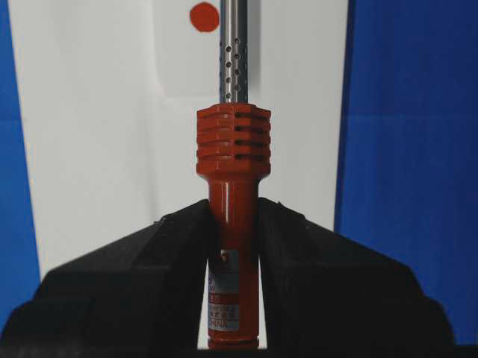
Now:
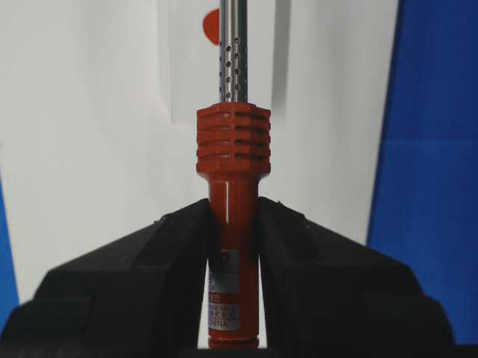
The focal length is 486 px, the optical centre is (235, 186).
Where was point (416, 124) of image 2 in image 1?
[370, 100]
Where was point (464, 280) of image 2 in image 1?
[426, 242]
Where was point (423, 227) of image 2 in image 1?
[385, 192]
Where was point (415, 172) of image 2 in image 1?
[374, 142]
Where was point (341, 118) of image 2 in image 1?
[306, 95]
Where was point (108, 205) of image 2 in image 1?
[112, 173]
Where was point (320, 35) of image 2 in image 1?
[284, 26]
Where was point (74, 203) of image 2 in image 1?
[83, 171]
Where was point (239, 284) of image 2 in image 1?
moved
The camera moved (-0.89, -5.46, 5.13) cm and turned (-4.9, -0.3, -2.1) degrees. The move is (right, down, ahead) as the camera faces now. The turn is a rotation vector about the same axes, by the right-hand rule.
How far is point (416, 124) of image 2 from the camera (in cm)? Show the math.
In image 1: (370, 100)
Lens distortion: small
Without the rotation = (370, 100) rotated by (4.9, 0.3, 2.1) degrees = (379, 61)
Shift in y = 61 - 124 = -63 px
Pixels from centre = 61 - 186 = -125 px
Depth = (focal length · move down - pixels from centre · move ahead) / shift = (486 · (-5.46) - (-125) · 5.13) / (-63) = (-2653.56 - (-641.25)) / (-63) = -2012.31 / (-63) = 31.9 cm
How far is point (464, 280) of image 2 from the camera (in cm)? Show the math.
In image 1: (426, 242)
Lens distortion: small
Without the rotation = (426, 242) rotated by (4.9, 0.3, 2.1) degrees = (426, 207)
Shift in y = 207 - 280 = -73 px
Pixels from centre = 207 - 186 = 21 px
Depth = (focal length · move down - pixels from centre · move ahead) / shift = (486 · (-5.46) - 21 · 5.13) / (-73) = (-2653.56 - 107.73) / (-73) = -2761.29 / (-73) = 37.8 cm
